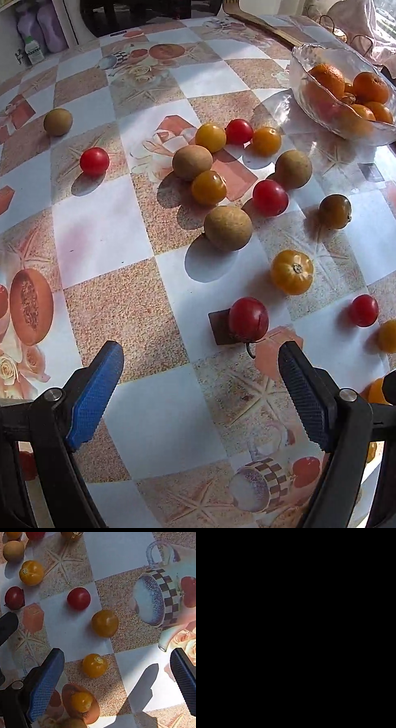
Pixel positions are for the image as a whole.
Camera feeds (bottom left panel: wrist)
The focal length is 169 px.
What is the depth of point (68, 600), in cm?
14.0
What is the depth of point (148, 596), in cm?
14.1
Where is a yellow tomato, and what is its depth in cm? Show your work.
Location: (94, 665)
Edges: (84, 658), (104, 673)
Span in the image = √((104 − 84)² + (673 − 658)²) = 25 px
True span ≈ 2.1 cm
Distance from the camera = focal length × true span ÷ span in the image = 169 × 2.1 ÷ 25 = 14.2 cm
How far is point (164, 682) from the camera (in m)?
0.137
